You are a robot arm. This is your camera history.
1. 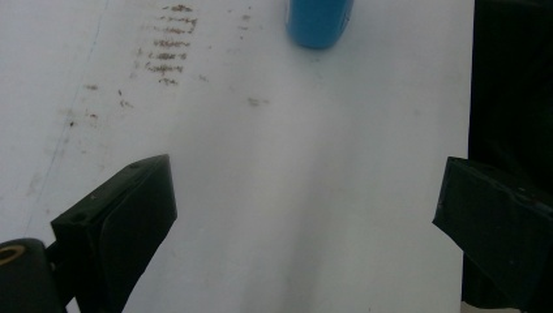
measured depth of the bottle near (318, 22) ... 19.7 cm
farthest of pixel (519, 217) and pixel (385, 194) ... Pixel (385, 194)
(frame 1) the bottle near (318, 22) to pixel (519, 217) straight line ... 17.3 cm
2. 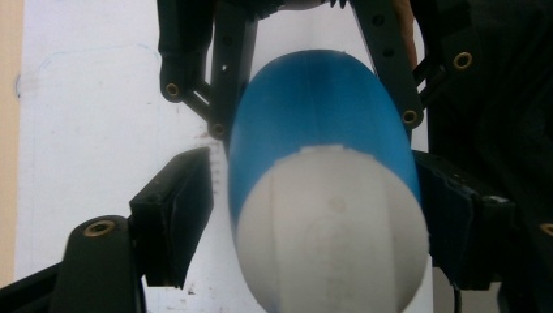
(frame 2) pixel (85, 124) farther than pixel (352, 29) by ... 5.1 cm
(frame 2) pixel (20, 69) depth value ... 38.6 cm
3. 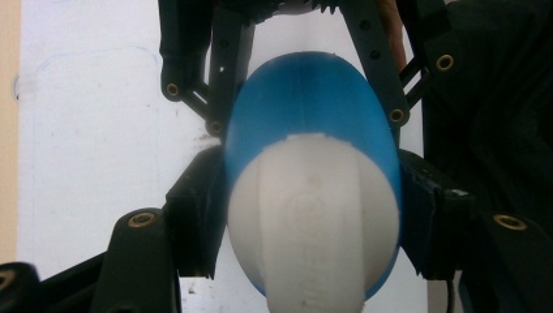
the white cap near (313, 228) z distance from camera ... 4.4 cm
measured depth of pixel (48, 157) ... 36.6 cm
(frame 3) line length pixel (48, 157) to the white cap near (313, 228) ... 44.2 cm
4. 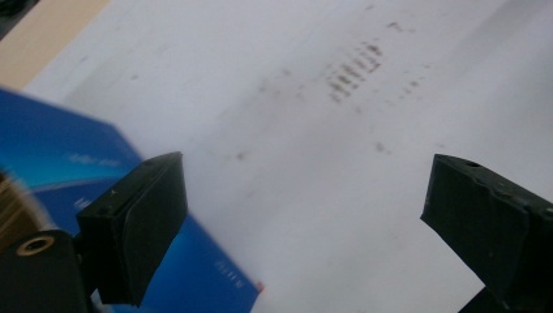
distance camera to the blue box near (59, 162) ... 18.7 cm
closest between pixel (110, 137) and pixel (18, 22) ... Pixel (110, 137)
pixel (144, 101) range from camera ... 31.9 cm
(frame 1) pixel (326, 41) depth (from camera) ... 21.4 cm
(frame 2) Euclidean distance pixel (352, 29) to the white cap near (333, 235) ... 31.5 cm
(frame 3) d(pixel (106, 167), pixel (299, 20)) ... 29.3 cm
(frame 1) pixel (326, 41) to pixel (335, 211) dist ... 12.7 cm
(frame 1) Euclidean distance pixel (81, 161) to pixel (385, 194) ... 22.0 cm
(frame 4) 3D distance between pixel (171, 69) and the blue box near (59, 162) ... 16.8 cm
